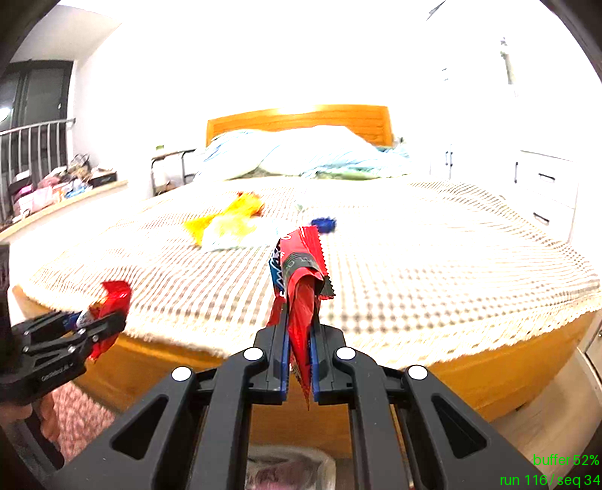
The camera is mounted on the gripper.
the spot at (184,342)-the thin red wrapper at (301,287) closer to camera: The thin red wrapper at (301,287)
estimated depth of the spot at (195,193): 1.14 m
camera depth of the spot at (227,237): 0.38 m
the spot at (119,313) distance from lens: 0.14 m
